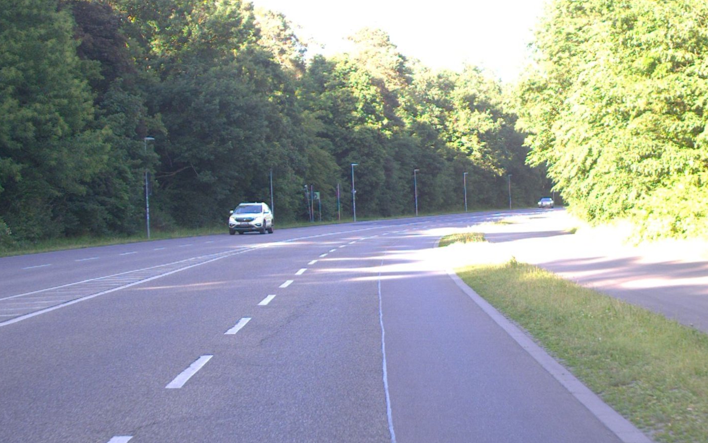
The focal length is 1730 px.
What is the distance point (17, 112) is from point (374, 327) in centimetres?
4850

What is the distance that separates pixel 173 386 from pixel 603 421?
4.01m

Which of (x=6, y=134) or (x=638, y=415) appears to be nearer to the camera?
(x=638, y=415)

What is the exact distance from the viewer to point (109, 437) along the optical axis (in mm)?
11496

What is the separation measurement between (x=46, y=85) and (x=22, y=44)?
310 centimetres

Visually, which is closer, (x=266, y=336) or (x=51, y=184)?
(x=266, y=336)

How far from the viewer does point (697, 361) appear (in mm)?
15729

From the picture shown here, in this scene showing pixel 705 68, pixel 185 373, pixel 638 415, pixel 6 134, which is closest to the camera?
pixel 638 415

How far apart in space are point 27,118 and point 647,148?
27771 millimetres

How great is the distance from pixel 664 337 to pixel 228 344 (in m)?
4.74

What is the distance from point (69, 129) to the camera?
71843 millimetres

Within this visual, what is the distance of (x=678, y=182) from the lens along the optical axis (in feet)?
177

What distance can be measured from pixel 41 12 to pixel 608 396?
63.1m

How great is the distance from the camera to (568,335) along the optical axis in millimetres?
19723

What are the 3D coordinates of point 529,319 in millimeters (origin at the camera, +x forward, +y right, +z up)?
(22879, 2323, -1284)

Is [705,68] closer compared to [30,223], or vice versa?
[705,68]

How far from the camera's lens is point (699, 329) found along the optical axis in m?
19.0

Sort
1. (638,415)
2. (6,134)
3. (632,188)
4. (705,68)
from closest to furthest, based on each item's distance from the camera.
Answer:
(638,415)
(705,68)
(632,188)
(6,134)

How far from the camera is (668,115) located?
50.3m

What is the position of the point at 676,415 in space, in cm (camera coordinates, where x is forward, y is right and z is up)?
(1244, 233, -139)

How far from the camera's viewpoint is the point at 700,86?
1873 inches

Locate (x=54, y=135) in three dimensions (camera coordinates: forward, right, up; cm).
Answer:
(7940, -1368, 389)

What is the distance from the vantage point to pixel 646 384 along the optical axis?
14512 millimetres
